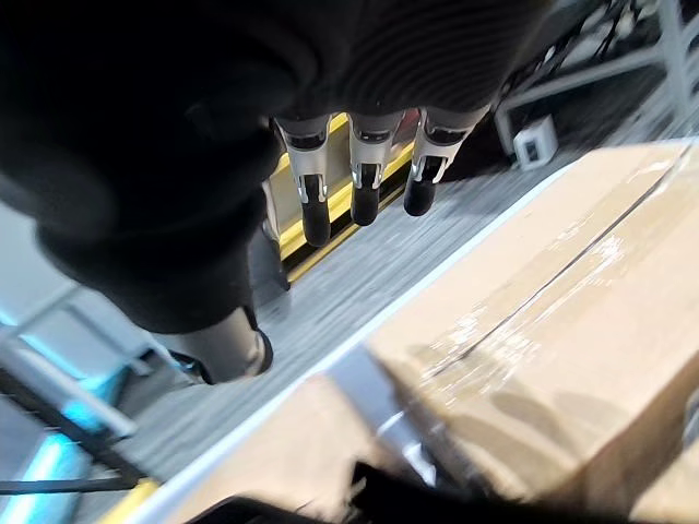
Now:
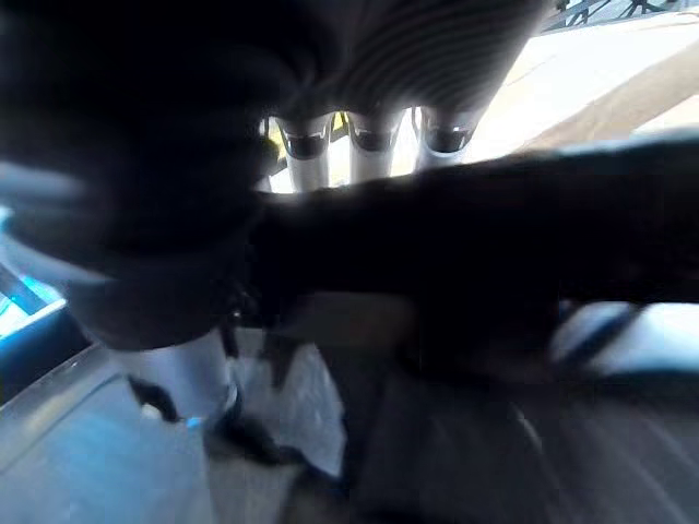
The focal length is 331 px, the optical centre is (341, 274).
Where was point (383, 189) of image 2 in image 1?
moved
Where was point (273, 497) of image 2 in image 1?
out of view
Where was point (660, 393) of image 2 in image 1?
out of view
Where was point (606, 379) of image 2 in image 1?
out of view
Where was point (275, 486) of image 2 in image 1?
out of view
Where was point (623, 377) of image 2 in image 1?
out of view
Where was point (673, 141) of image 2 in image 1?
out of view
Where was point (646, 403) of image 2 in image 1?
out of view
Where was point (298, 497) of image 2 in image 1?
out of view
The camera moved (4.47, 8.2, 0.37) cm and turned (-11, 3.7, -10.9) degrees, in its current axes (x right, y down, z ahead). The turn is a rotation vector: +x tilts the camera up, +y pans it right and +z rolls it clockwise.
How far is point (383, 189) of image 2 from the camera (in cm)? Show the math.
Match in image 1: it moved, so can't triangulate
Estimated depth ≈ 8.3 cm
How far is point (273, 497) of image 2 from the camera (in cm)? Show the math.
Match in image 1: out of view, so can't triangulate
Estimated depth ≈ 8.3 cm
